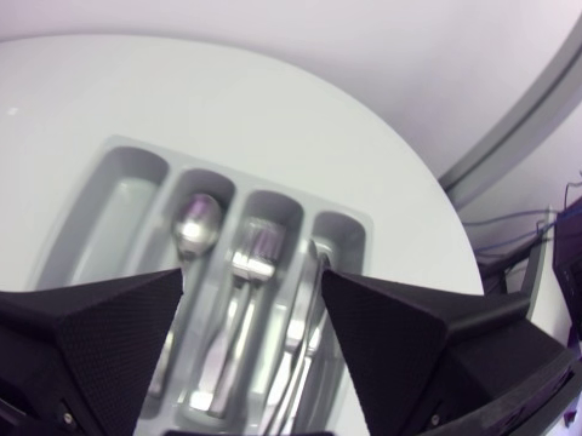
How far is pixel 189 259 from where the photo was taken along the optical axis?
23.7cm

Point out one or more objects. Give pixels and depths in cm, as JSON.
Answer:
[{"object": "fork", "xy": [251, 257], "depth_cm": 24.9}, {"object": "spoon", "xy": [197, 224], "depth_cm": 23.3}, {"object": "knives", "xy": [306, 297], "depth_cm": 25.6}]

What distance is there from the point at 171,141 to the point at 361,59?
1.323 feet

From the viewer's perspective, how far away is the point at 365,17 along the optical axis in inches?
15.39

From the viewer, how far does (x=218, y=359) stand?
0.21m

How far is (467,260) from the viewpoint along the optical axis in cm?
36.8

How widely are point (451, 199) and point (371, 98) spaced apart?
0.929 ft

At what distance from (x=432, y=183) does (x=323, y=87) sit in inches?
9.87

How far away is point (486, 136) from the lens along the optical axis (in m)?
0.35

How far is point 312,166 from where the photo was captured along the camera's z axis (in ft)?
1.16

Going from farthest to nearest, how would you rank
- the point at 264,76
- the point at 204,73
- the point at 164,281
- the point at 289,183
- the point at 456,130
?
the point at 456,130
the point at 264,76
the point at 204,73
the point at 289,183
the point at 164,281

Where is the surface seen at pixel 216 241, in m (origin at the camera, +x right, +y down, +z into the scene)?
(-0.068, 0.022, 0.245)

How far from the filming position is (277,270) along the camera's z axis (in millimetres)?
255

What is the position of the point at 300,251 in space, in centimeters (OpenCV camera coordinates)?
(0.8, 3.0, 24.6)

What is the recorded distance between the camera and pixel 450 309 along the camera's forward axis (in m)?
0.05

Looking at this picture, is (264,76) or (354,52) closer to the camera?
(264,76)

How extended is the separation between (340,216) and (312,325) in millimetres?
107

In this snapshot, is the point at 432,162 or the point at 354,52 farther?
the point at 432,162
